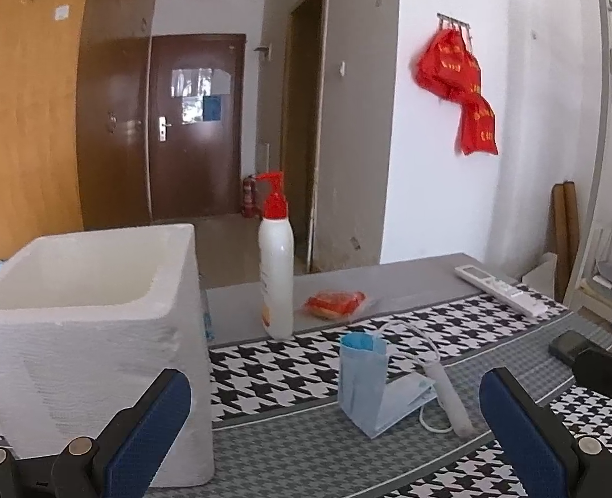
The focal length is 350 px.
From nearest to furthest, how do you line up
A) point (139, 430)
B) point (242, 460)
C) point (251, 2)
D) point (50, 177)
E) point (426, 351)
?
point (139, 430) → point (242, 460) → point (426, 351) → point (50, 177) → point (251, 2)

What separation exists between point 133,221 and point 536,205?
283.1 centimetres

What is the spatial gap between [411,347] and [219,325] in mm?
249

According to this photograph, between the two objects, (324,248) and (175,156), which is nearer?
(324,248)

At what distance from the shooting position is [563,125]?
174.5 cm

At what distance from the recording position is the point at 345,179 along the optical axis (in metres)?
1.846

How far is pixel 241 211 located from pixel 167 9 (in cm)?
248.1

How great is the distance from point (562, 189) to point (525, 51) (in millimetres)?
982

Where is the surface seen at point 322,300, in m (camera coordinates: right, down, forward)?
(0.022, 0.071, 0.479)

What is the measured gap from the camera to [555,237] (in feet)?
6.563

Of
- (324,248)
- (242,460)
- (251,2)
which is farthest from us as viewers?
(251,2)

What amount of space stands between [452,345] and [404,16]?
1397mm

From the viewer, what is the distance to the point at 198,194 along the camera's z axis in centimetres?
372.1

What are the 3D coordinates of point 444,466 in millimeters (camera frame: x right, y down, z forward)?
(115, 183, 238)

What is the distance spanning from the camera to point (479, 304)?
0.511 m

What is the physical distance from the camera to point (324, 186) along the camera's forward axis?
2.109 metres

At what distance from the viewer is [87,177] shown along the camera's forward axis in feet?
4.134

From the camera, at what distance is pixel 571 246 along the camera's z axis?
1931mm

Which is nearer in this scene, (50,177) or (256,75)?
(50,177)

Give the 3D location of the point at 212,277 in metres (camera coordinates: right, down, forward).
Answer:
(-0.642, 0.192, 2.347)

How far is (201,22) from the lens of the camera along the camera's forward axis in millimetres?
3073

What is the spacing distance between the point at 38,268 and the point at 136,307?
0.181 meters
